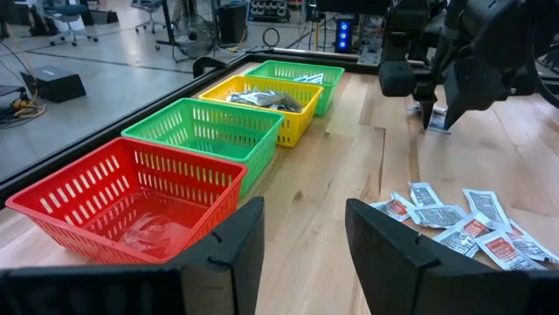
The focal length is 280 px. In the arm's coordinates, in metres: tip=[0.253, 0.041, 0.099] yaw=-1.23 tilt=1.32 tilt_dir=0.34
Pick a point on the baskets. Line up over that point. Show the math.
Baskets: pixel (251, 156)
Going straight down, the gripper lands: below the picture
Error right in the picture ≈ -0.043 m
Error up in the picture ≈ 0.166 m
Picture right, in the arm's axes = (cos(yaw), sin(yaw)) = (cos(-1.23), sin(-1.23)) = (0.334, -0.942)
Picture up, in the arm's axes = (-sin(yaw), cos(yaw)) = (0.942, 0.334)
Move = error right × picture right + error up × picture up = -0.043 × (0.334, -0.942) + 0.166 × (0.942, 0.334) = (0.142, 0.096) m
Target = tip + move = (0.253, 0.041) + (0.142, 0.096) = (0.395, 0.137) m
Distance to move = √(0.142² + 0.096²) = 0.171 m
Lined up before the move (within 0.02 m)? 0.171 ≥ 0.02, so no
